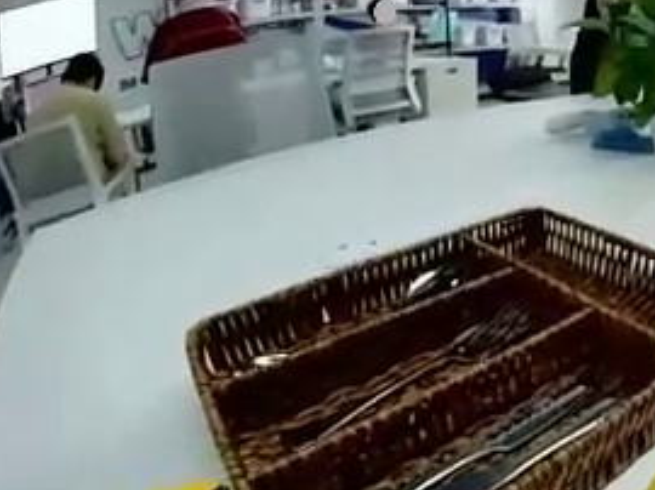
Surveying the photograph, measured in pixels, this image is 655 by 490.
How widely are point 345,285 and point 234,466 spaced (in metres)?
0.219

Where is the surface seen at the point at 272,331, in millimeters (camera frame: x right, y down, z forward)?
(-46, 68, 413)

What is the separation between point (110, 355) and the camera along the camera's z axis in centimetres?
47.0

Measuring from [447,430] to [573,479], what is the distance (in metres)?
0.089

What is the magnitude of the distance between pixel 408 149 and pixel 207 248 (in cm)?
48.3

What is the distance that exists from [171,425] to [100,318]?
9.18 inches

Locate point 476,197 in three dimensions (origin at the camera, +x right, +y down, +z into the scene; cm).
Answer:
(20.2, -6.5, 67.5)

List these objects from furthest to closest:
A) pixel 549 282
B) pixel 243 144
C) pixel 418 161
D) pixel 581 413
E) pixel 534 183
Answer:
pixel 243 144 → pixel 418 161 → pixel 534 183 → pixel 549 282 → pixel 581 413

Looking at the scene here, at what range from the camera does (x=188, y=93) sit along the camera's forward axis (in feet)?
3.849

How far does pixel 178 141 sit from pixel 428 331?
38.26 inches

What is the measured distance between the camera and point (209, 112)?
1190 mm

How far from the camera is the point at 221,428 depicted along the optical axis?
0.863ft

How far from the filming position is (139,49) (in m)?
4.148

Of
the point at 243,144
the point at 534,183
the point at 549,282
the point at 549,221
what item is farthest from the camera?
the point at 243,144

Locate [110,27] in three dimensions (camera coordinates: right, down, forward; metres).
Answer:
(-2.121, -1.832, 4.063)

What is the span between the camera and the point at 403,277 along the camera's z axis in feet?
1.451

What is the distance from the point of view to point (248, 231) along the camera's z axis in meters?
0.699

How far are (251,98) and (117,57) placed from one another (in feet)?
11.969

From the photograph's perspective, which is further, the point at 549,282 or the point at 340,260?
the point at 340,260

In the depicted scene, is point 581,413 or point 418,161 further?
point 418,161

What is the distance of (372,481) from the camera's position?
0.889ft

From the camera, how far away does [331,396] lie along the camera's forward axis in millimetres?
351

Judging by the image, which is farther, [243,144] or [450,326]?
[243,144]
